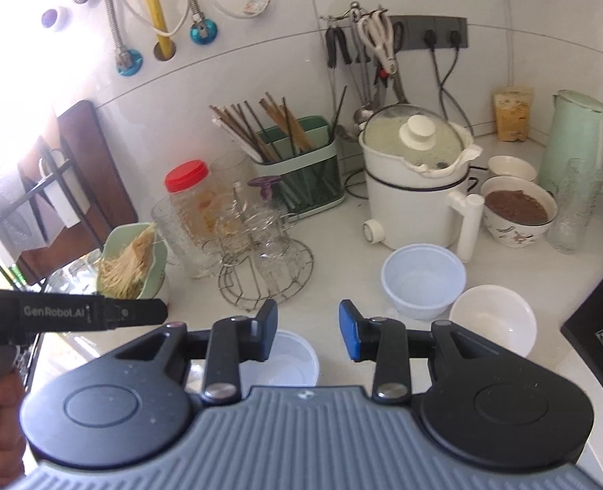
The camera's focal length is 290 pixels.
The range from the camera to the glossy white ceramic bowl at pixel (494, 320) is 12.7 inches.
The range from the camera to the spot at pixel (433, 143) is 14.9 inches.
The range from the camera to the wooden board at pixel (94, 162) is 17.6 inches.
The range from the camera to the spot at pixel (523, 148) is 25.4 inches.
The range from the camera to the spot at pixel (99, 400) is 1.8 inches.
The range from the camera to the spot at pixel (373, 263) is 18.1 inches.
